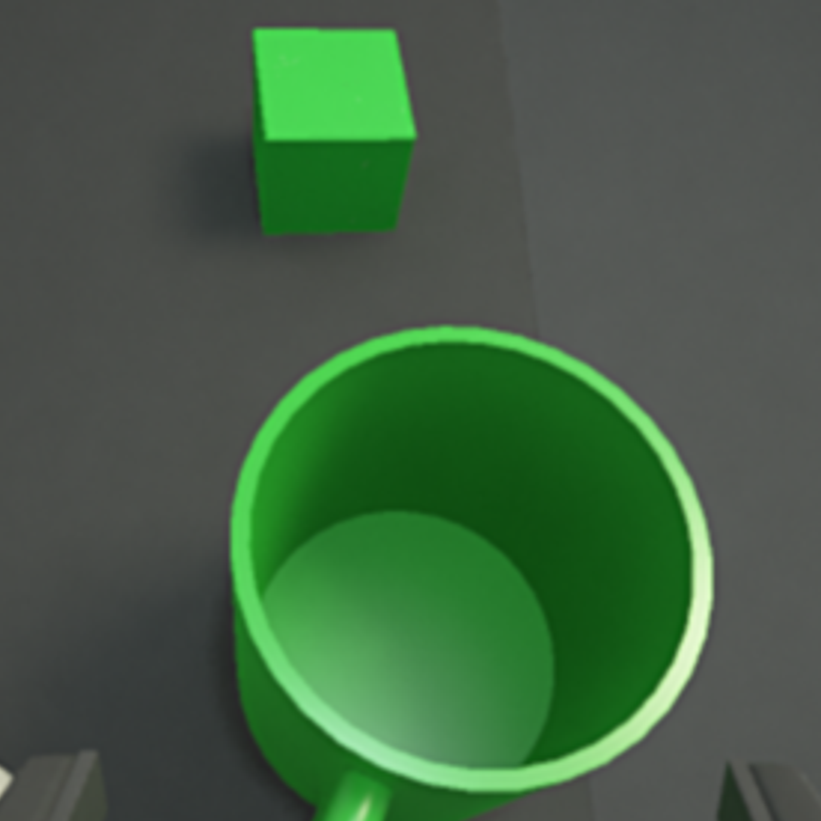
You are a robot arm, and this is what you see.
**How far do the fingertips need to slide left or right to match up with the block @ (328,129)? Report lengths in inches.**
1.0 inches to the left.

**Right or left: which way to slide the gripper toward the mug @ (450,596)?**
Right, as far as I can tell.

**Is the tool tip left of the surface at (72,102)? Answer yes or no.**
no

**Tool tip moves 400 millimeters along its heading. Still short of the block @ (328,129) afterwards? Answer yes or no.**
no

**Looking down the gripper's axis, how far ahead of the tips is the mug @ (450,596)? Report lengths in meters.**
Approx. 0.128 meters.

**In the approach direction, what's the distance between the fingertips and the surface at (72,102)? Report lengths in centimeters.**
Something like 24.9 centimeters.

